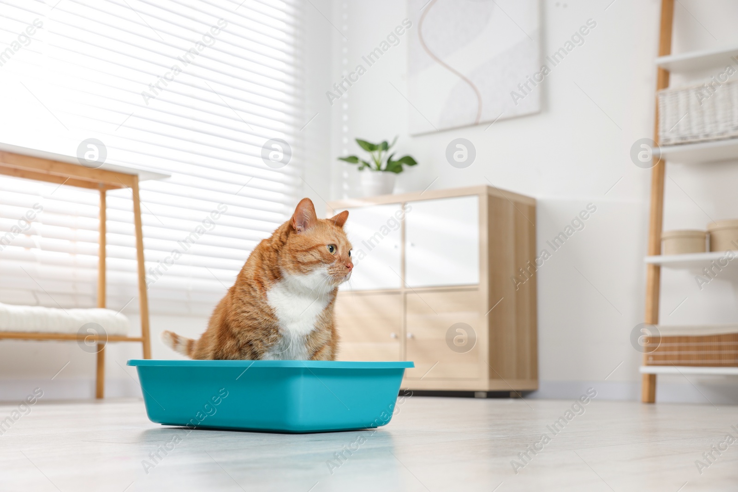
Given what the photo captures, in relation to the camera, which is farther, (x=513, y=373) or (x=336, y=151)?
(x=336, y=151)

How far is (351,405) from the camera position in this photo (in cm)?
123

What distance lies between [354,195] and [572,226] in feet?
4.09

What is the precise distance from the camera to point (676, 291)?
9.24 ft

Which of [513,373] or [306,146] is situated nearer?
[513,373]

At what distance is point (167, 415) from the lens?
131cm

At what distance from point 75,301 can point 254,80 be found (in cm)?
146

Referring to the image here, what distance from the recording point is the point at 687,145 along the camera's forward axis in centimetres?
261

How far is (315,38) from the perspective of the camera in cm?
398

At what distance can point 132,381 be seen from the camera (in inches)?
116

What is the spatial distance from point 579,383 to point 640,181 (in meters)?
0.88

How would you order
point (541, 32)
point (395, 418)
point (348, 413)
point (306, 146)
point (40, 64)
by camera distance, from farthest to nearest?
point (306, 146)
point (541, 32)
point (40, 64)
point (395, 418)
point (348, 413)

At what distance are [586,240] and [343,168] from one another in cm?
145

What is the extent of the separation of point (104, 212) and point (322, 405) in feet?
6.12

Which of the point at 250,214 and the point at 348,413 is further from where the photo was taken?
the point at 250,214

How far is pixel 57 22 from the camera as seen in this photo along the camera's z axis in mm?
2801

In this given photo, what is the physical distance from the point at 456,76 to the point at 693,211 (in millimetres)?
1276

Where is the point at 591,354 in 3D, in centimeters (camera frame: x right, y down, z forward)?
(94, 46, 302)

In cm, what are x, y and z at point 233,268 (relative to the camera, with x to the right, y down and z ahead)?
(-64, 10, 338)

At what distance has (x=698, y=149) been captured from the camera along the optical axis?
260 cm

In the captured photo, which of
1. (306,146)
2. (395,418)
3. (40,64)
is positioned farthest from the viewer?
(306,146)

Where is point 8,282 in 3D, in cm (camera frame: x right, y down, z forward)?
(-127, 13, 254)

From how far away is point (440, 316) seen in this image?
3008 millimetres
